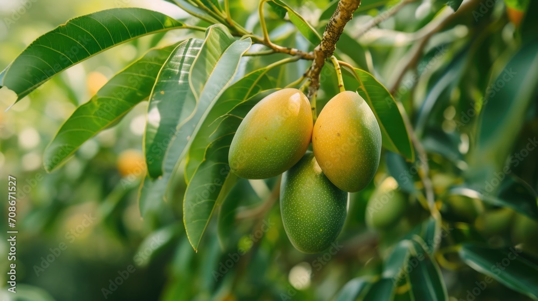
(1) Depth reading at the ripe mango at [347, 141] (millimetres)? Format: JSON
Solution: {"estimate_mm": 554}
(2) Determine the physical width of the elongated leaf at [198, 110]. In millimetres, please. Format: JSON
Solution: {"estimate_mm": 57}
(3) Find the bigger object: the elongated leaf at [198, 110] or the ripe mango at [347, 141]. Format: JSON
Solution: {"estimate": "elongated leaf"}
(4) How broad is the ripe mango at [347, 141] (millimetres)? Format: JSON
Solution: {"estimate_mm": 70}
